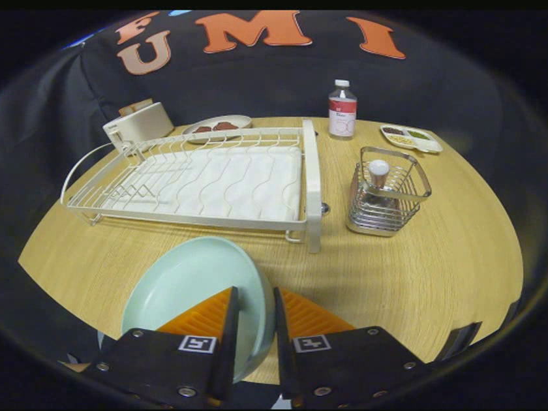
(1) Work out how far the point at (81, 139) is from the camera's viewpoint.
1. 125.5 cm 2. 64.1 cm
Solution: 2
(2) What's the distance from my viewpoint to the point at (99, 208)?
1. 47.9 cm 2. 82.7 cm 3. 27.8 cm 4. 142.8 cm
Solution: 3
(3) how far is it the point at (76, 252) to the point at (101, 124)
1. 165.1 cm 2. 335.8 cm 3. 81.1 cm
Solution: 3
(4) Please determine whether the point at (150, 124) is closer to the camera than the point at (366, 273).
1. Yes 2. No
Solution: 2
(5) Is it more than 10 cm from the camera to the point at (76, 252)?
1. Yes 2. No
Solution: 1
